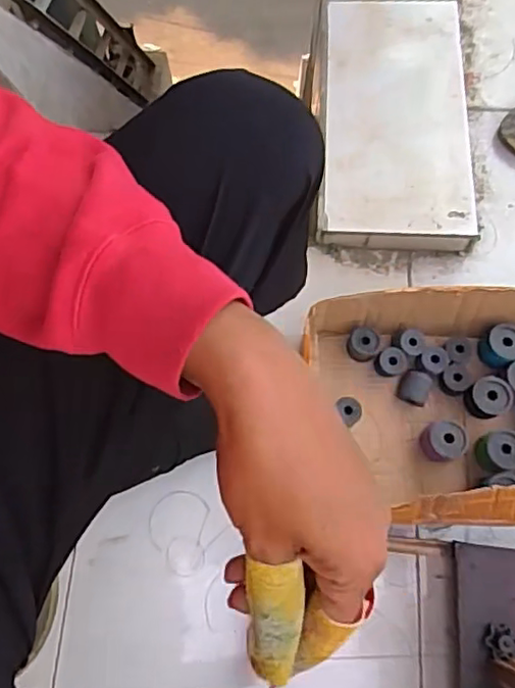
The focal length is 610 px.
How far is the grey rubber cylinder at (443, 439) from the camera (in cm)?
72.9
